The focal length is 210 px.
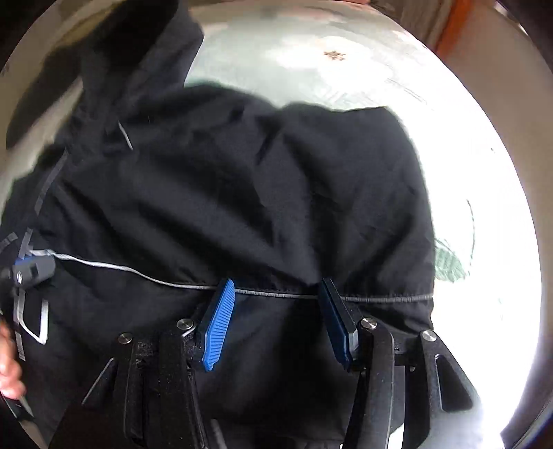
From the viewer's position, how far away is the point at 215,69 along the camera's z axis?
241mm

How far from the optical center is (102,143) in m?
0.173

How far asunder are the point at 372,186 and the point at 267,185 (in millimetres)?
79

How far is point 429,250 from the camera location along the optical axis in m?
0.137

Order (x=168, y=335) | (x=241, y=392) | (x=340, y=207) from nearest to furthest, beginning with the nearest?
(x=168, y=335) → (x=241, y=392) → (x=340, y=207)

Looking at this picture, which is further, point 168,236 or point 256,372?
point 168,236

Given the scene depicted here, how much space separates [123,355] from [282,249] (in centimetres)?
10.4

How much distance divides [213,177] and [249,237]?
53mm

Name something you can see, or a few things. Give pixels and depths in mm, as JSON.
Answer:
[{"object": "pale bench", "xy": [346, 62], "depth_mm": 246}]

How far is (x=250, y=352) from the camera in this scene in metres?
0.112

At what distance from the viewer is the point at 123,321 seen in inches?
5.02

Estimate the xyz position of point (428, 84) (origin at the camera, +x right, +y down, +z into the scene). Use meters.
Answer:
(0.278, -0.269, 0.245)

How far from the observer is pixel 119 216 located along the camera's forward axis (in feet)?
0.475

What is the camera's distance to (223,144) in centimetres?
15.4

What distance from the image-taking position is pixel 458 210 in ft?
0.585

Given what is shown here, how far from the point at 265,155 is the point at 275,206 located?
42 millimetres

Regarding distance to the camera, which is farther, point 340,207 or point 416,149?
point 416,149

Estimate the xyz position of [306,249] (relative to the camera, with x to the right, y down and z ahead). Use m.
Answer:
(0.018, 0.012, 0.132)
